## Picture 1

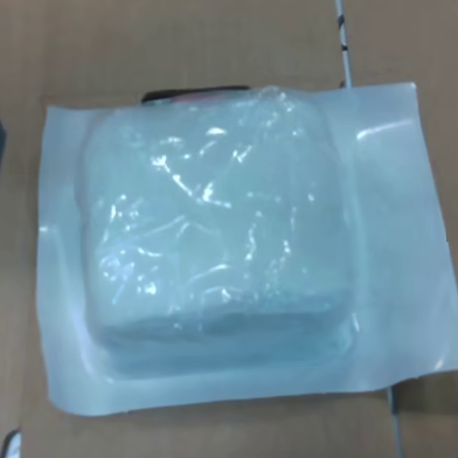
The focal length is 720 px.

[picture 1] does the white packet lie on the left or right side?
right
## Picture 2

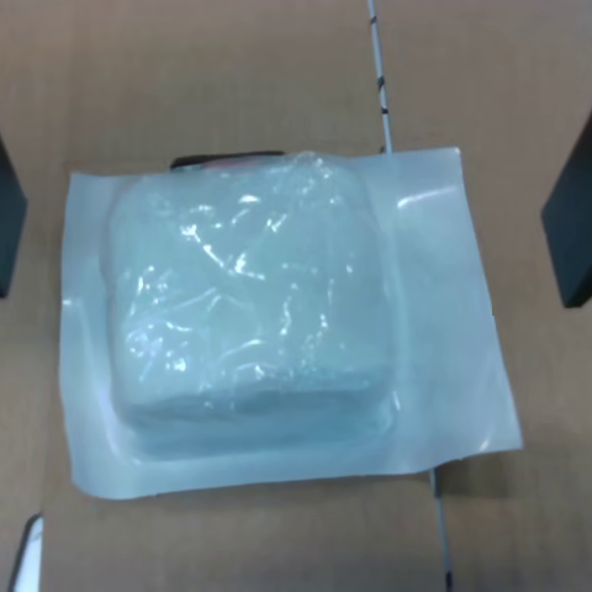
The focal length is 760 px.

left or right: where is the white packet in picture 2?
right
